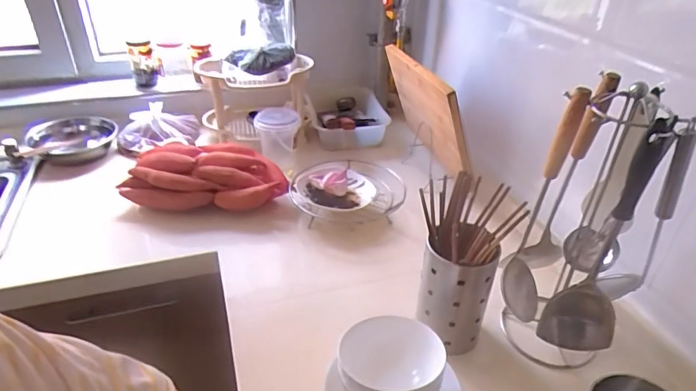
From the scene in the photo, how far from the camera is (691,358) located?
0.625 m

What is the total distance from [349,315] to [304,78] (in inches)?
24.91

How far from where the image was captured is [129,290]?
874mm

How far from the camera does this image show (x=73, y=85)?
1.206 m

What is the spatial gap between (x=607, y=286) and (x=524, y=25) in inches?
32.87

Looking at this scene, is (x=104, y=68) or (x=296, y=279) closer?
(x=296, y=279)

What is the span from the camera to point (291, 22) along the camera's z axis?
123.3 centimetres

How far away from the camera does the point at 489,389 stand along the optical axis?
2.261ft

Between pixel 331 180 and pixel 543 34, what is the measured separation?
2.664 ft

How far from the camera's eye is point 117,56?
3.789 feet

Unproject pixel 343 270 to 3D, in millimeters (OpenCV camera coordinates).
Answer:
(-8, 131, 811)

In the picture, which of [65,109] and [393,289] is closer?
[393,289]

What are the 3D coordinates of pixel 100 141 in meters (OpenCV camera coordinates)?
(-0.591, -0.129, 1.106)

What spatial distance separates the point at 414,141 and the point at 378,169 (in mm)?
178

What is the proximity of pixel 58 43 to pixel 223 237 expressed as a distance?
69.0cm

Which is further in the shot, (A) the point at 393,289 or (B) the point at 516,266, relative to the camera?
(A) the point at 393,289

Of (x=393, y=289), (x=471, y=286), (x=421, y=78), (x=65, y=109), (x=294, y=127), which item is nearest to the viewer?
(x=471, y=286)

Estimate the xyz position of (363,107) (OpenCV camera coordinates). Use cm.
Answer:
(4.3, -24.8, 129.7)

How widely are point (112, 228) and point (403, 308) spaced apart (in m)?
0.582

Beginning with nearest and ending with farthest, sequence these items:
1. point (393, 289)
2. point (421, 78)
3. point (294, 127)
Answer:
point (393, 289)
point (421, 78)
point (294, 127)

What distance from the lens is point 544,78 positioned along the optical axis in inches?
53.92

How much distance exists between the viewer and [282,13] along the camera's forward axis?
121.1 centimetres

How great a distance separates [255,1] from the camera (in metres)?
1.146
